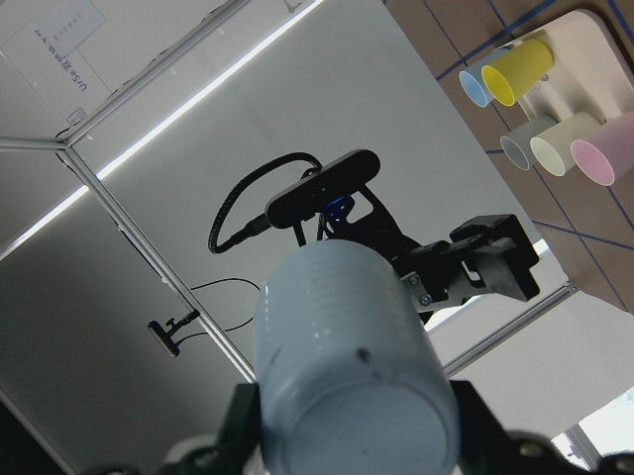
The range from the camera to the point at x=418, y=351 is 0.134m.
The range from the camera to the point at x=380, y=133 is 2.462m.
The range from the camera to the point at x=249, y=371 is 1.403m.
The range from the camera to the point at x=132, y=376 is 2.617m.
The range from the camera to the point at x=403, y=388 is 0.123m.
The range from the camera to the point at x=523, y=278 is 0.191m.
